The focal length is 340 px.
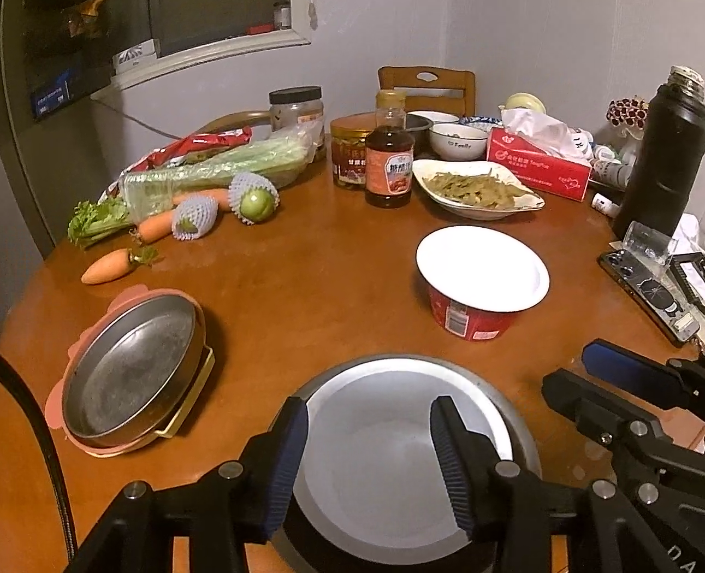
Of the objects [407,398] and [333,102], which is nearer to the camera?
[407,398]

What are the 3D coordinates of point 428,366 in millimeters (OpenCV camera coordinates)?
(42, 44, 177)

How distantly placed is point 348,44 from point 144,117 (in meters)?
0.88

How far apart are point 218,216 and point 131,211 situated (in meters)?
0.14

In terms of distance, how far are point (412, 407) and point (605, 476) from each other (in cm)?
15.7

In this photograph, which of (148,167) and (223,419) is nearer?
(223,419)

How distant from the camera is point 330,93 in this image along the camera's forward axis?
1.28 meters

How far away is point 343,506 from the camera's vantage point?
0.16 meters

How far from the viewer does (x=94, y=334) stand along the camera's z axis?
0.23m

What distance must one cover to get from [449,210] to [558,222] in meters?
0.17

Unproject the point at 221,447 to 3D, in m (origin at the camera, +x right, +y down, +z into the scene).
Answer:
(-0.091, 0.106, 0.195)

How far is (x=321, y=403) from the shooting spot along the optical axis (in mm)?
167

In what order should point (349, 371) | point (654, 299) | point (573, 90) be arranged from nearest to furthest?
point (349, 371) → point (654, 299) → point (573, 90)

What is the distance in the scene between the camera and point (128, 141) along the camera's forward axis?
1.07 m

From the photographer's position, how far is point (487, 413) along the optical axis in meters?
0.15

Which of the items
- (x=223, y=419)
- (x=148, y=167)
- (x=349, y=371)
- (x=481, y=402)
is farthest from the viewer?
(x=148, y=167)

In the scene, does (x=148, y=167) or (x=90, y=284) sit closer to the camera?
(x=90, y=284)

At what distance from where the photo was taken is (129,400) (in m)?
0.19

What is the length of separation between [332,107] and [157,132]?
0.76 meters

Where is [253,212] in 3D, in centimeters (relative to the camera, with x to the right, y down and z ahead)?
(-11.9, -9.1, 38.7)

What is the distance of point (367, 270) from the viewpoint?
332 millimetres

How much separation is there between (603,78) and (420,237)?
2.799 ft

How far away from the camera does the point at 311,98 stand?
508mm
